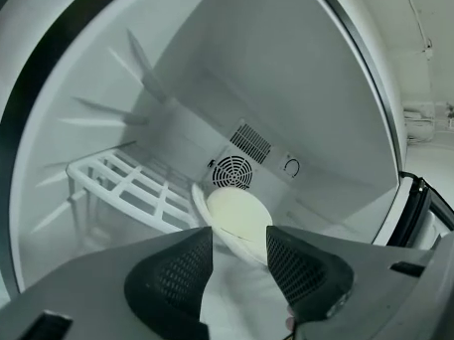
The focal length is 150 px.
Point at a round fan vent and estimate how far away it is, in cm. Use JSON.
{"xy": [230, 172], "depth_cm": 27.7}
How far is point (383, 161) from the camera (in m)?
0.167
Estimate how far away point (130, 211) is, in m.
0.081
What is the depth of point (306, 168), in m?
0.352
